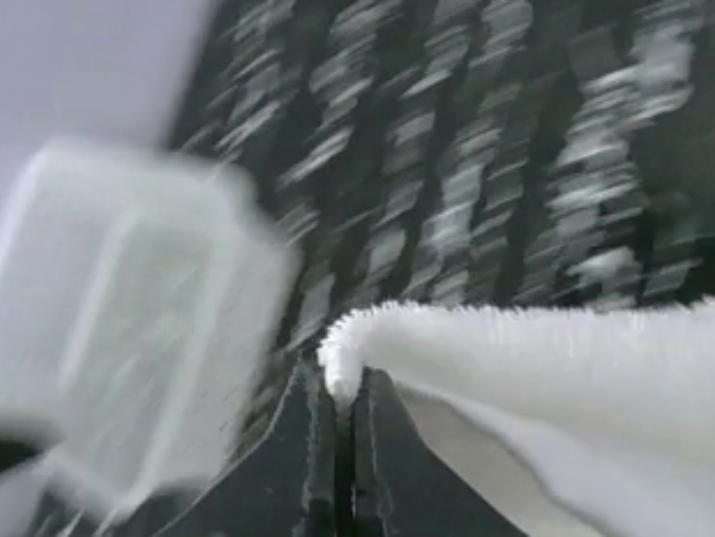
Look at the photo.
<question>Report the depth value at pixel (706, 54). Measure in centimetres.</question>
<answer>about 57.1 centimetres</answer>
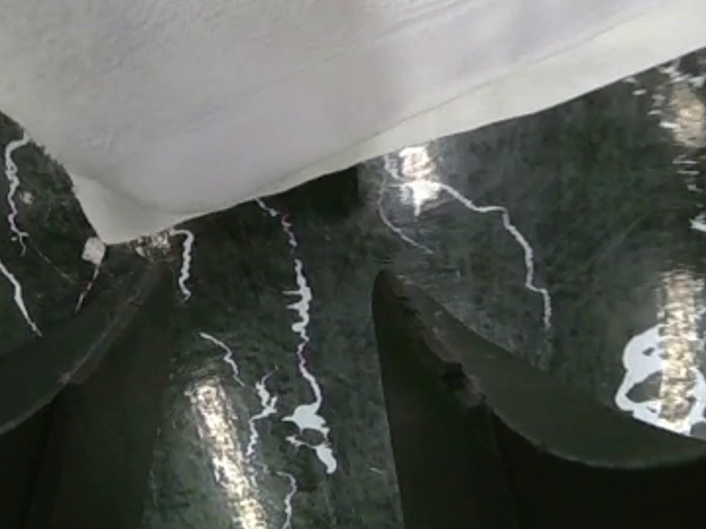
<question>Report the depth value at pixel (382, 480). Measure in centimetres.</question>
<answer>about 21.7 centimetres</answer>
